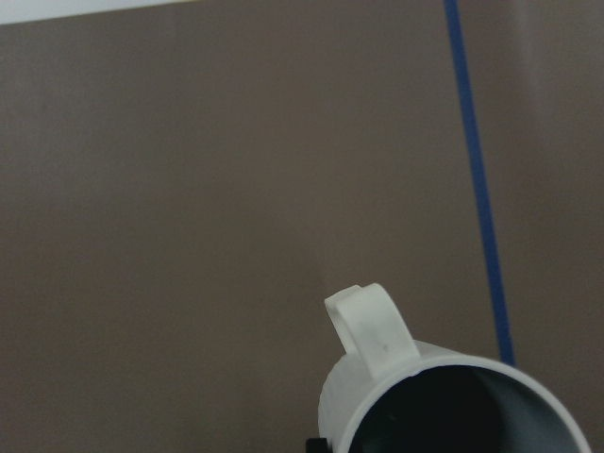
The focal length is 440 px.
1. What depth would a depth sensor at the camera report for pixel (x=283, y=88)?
34.8 cm.
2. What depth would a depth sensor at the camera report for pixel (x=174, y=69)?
35.4 cm.
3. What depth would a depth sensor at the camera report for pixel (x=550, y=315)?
31.9 cm.
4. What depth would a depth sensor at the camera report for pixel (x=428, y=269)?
32.7 cm.
